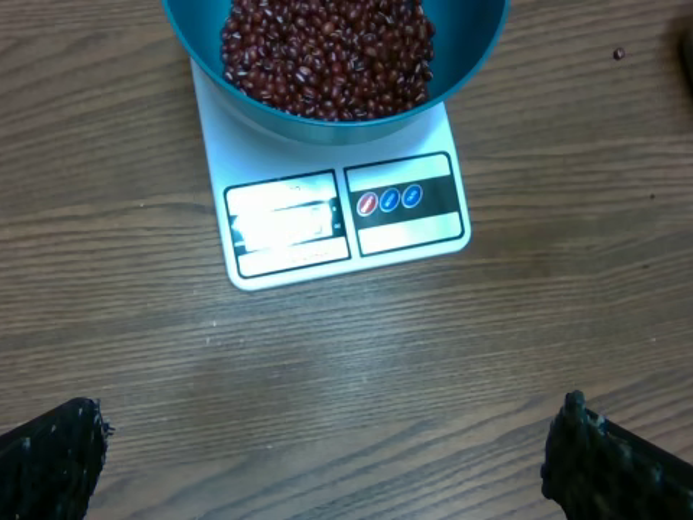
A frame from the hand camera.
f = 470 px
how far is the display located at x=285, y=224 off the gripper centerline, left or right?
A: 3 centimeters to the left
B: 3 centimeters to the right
A: 3 centimeters to the left
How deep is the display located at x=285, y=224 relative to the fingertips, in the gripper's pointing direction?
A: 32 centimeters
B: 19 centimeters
B: 19 centimeters
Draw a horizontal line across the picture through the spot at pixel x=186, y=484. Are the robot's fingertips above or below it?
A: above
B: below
A: above
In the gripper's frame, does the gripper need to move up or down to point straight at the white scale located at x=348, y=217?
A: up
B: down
B: down
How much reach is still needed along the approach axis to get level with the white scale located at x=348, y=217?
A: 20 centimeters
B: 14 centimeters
A: 20 centimeters
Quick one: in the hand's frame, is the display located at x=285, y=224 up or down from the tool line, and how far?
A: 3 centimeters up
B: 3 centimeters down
B: 3 centimeters down
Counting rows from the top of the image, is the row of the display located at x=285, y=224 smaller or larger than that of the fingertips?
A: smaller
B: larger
A: smaller
